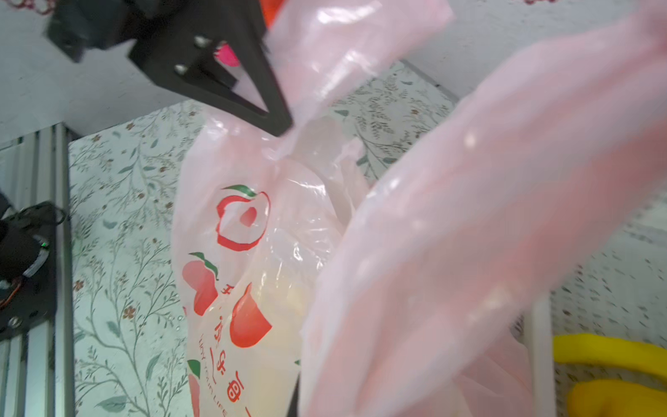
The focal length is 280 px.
distance from camera to the spot at (564, 32)?
=> Around 41.2 centimetres
Distance of the spot at (129, 188) from the lens?
=> Around 47.2 centimetres
How far away does the spot at (270, 110) sit from the point where this was shot?
=> Around 15.5 centimetres
From where this photo was taken, how far away is the spot at (350, 68)?
=> Around 15.8 centimetres
